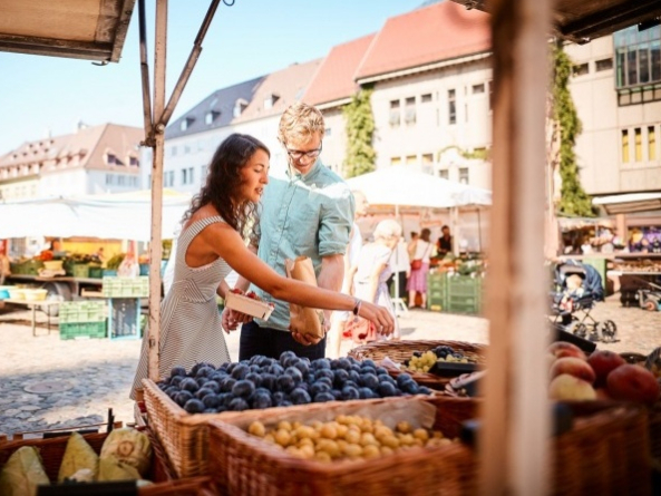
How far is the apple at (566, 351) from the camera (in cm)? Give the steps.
Endpoints: (549, 351), (585, 353)
True size ≈ 12.9 cm
Size in the image = √((585 − 549)² + (353 − 351)²) = 36 px
Focal length ≈ 530 px
Depth = focal length × true size ÷ size in the image = 530 × 12.9 ÷ 36 = 189.9 cm
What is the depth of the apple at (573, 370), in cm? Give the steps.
Endpoints: (550, 369), (595, 373)
True size ≈ 14.1 cm
Size in the image = √((595 − 550)² + (373 − 369)²) = 45 px
Depth = focal length × true size ÷ size in the image = 530 × 14.1 ÷ 45 = 166.1 cm
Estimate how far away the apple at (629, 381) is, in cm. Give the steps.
Endpoints: (605, 386), (659, 386)
True size ≈ 15.7 cm
Size in the image = 659 − 605 = 54 px
Depth = focal length × true size ÷ size in the image = 530 × 15.7 ÷ 54 = 154.1 cm
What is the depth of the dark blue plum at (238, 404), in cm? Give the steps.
Endpoints: (227, 406), (248, 404)
True size ≈ 6.7 cm
Size in the image = √((248 − 227)² + (406 − 404)²) = 21 px
Depth = focal length × true size ÷ size in the image = 530 × 6.7 ÷ 21 = 169.1 cm
